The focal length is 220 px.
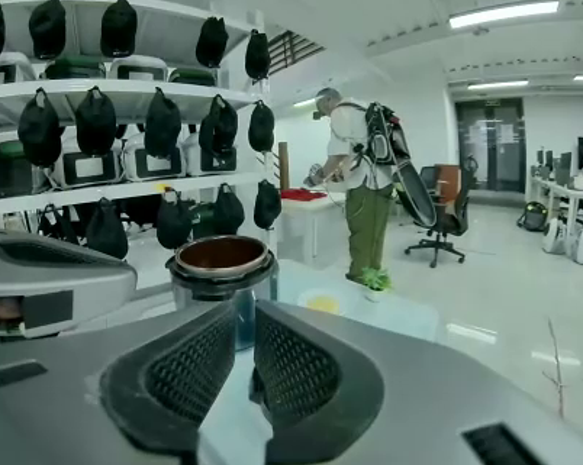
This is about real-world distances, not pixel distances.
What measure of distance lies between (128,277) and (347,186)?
1517 millimetres

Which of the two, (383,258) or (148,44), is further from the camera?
(383,258)

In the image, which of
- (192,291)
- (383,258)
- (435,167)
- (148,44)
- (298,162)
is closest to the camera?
(192,291)

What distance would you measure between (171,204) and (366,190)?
1.195 m

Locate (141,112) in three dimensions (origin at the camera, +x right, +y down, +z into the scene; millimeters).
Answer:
(-838, -672, 924)

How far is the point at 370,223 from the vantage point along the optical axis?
1.522m

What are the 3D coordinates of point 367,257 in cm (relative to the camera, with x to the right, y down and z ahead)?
(54.9, 18.4, 160.8)

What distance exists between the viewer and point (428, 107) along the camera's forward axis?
11.212 ft

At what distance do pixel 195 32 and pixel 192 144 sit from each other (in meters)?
0.642

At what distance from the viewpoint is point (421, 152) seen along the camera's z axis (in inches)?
148.35

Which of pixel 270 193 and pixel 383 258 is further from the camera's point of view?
pixel 383 258

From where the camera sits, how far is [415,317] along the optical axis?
587 millimetres

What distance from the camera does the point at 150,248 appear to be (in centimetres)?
108.9

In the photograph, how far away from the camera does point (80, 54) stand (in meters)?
0.603

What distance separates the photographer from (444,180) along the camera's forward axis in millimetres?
3260

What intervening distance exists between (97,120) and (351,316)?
990 mm

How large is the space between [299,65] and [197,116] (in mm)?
3650

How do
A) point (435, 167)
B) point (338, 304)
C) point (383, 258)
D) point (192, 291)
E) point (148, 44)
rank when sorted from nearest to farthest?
1. point (192, 291)
2. point (338, 304)
3. point (148, 44)
4. point (383, 258)
5. point (435, 167)

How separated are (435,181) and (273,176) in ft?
10.909

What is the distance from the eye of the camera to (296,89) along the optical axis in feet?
14.492

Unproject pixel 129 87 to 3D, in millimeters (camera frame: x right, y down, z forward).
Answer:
(-602, -544, 565)

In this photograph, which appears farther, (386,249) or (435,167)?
(435,167)

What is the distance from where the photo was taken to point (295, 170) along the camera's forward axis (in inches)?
201.32
